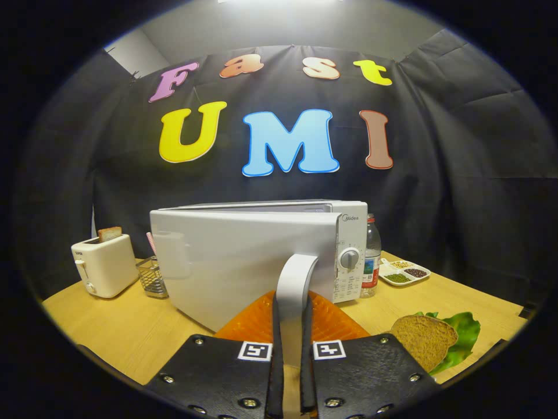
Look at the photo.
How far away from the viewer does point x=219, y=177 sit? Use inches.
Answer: 25.9 inches, roughly.
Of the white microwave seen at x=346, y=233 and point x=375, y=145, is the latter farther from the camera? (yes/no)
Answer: yes
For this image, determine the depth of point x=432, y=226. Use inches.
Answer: 24.7 inches.
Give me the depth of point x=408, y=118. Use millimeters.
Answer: 653 millimeters from the camera.
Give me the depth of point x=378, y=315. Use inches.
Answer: The camera is 11.0 inches from point x=378, y=315.
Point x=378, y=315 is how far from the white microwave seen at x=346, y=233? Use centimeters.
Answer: Roughly 20.4 centimeters in a straight line.
